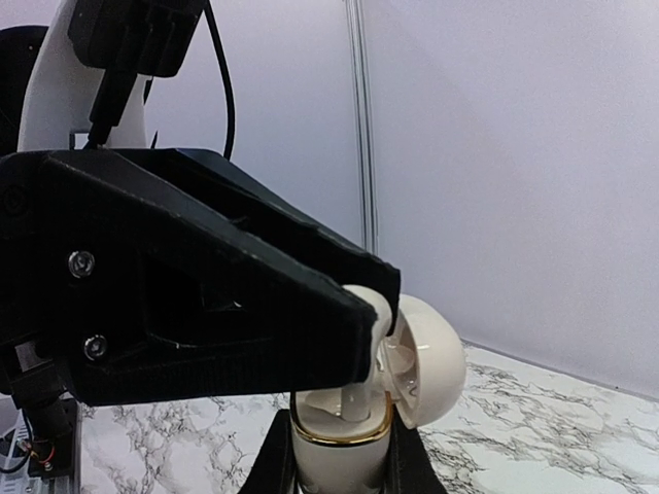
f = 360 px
Operator: delta depth the point at (x=246, y=160) vs the point at (x=142, y=244)?
[A] 0.69 m
[B] 0.32 m
[C] 3.15 m
[D] 1.47 m
Robot: A
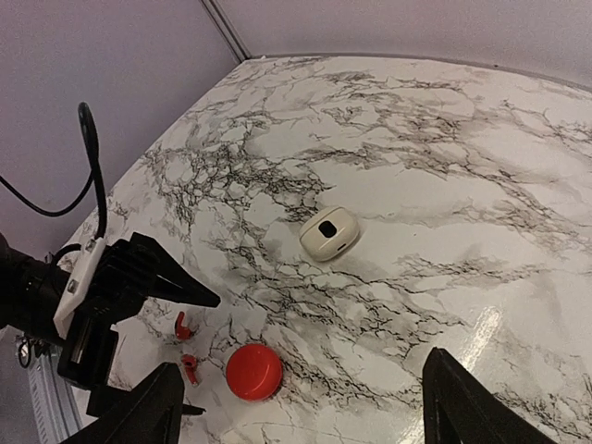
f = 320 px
Operator: delta depth the point at (x=106, y=42) vs the point at (x=399, y=382)?
[A] 0.38 m
[B] 0.58 m
Robot: A
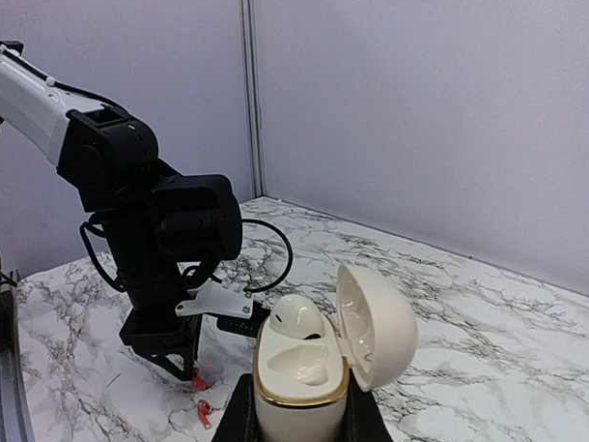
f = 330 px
Operator: delta depth the point at (x=205, y=52) vs the point at (x=535, y=75)?
[A] 0.18 m
[B] 0.39 m
[C] 0.09 m
[D] 0.04 m
Robot: B
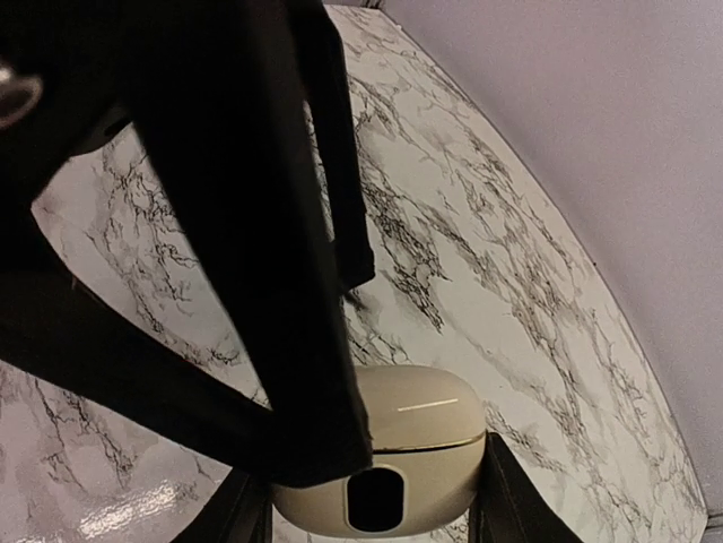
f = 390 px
Operator: delta depth the point at (x=49, y=468) vs the point at (x=425, y=520)?
[A] 0.09 m
[B] 0.05 m
Robot: A
